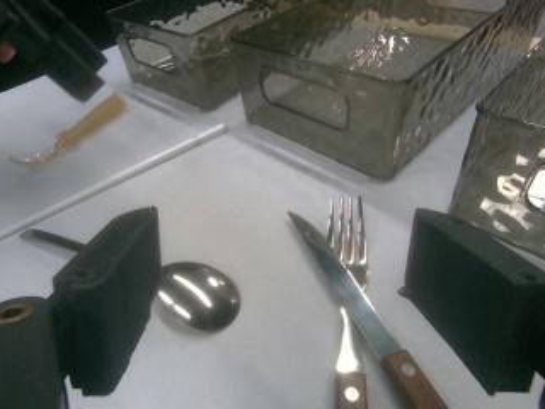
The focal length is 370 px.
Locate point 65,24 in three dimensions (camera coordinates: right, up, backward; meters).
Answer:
(-0.165, 0.143, -0.283)

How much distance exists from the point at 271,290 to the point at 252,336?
0.03 meters

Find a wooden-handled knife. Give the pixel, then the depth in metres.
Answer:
(349, 295), 0.199 metres

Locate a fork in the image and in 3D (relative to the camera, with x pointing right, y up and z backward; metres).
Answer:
(349, 225), at (0.049, -0.014, -0.242)

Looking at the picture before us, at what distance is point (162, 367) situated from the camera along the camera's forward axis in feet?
0.61

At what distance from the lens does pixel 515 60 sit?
1.183ft

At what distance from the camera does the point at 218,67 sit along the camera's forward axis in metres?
0.35

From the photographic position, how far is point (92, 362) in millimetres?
63

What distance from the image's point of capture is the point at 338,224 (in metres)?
0.24

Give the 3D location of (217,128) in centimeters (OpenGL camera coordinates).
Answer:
(-5.1, 6.9, -33.7)

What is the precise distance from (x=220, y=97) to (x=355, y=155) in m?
0.16

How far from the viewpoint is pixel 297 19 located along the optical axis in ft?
1.11

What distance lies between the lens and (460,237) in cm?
8.6

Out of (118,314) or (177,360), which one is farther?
(177,360)

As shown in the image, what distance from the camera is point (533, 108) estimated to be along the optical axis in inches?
11.92

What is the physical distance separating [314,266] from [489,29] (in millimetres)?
218

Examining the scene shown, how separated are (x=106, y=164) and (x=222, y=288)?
0.18m

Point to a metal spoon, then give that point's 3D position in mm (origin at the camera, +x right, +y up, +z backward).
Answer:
(200, 295), at (-41, -52, -208)

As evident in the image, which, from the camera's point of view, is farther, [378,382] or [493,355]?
[378,382]

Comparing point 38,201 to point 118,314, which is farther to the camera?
point 38,201
